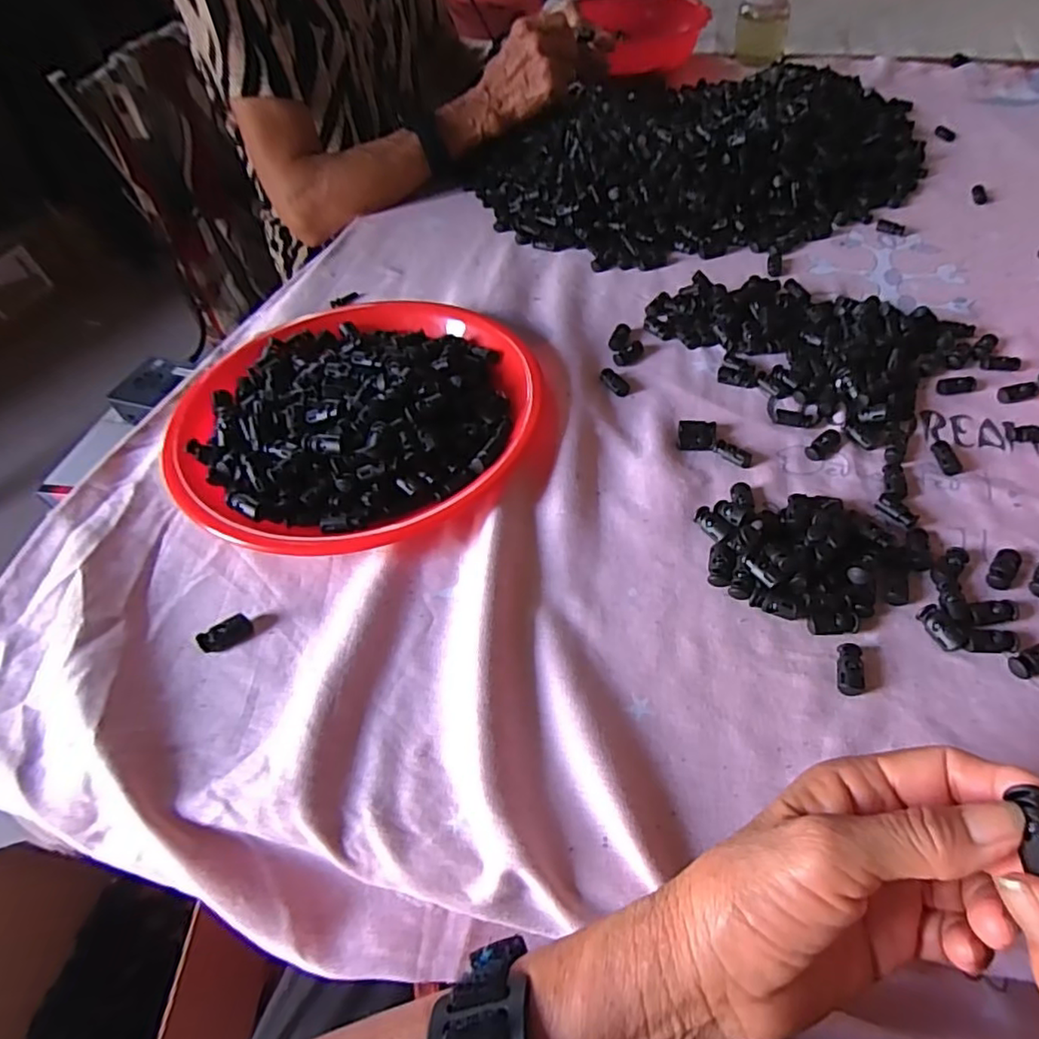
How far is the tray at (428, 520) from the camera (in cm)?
44.9
